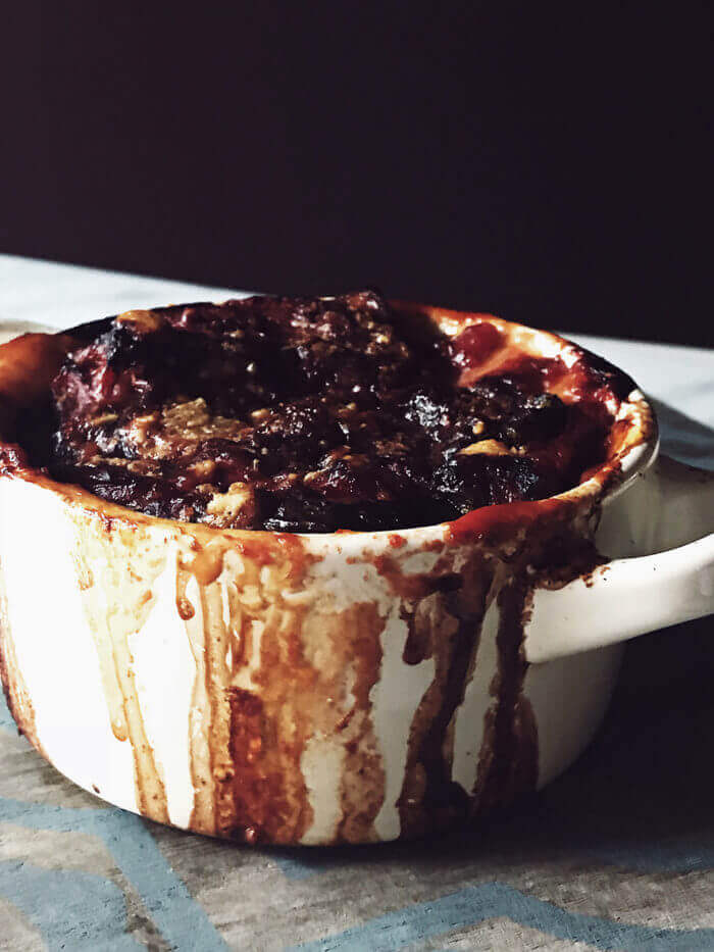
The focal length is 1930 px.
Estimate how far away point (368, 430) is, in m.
0.335
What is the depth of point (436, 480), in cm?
32.0
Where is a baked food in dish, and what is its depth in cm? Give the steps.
Location: (322, 417)
Edges: (57, 409), (612, 421)
Apparent size = √((612 - 57)² + (421 - 409)²) = 555 px
Physical size ≈ 9.8 cm
Distance from the camera = focal length · physical size / apparent size = 1930 · 9.8 / 555 = 34.1 cm
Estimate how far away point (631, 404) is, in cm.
34.4
